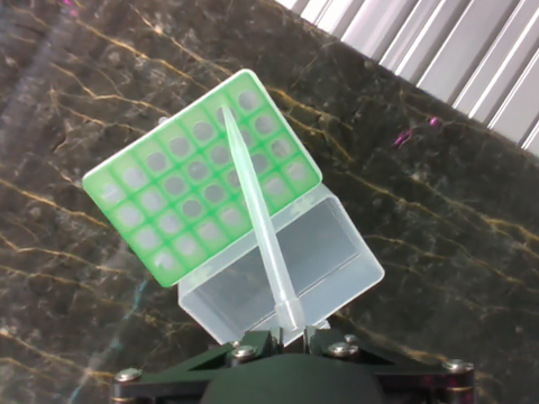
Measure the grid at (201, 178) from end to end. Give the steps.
Real size ≈ 12.2 cm
Edges: (122, 234), (285, 121)
Apparent size = sqrt((285 - 122)^2 + (234 - 121)^2) = 198 px
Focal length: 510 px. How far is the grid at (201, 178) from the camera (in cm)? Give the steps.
Distance from the camera = focal length * real size / apparent size = 510 * 12.2 / 198 = 31.4 cm
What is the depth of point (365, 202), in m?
0.463
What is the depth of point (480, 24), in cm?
45.4
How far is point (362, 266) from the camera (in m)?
0.455
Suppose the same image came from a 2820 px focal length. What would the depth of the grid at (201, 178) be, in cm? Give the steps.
Distance from the camera = focal length * real size / apparent size = 2820 * 12.2 / 198 = 173.8 cm
